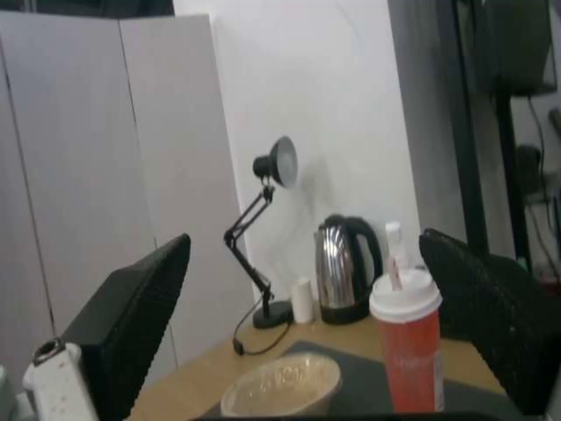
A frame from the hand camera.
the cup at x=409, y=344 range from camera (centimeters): 34
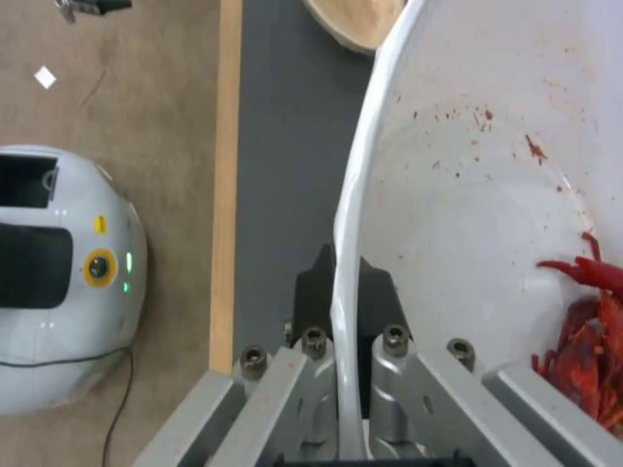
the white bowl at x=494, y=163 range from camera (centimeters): 18
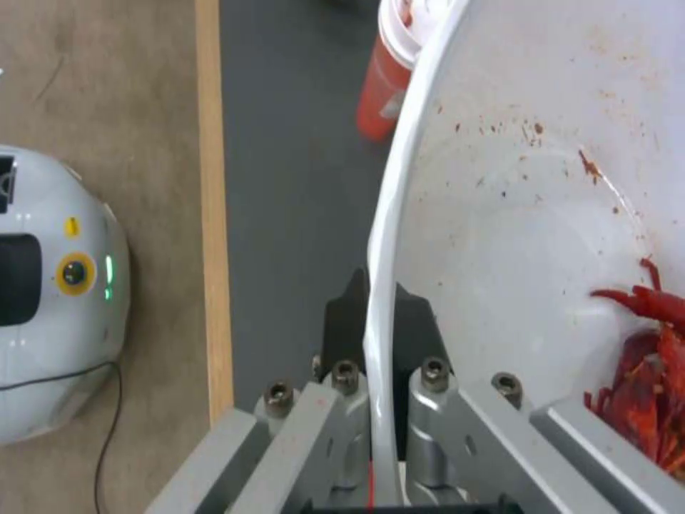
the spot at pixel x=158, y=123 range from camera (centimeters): 124
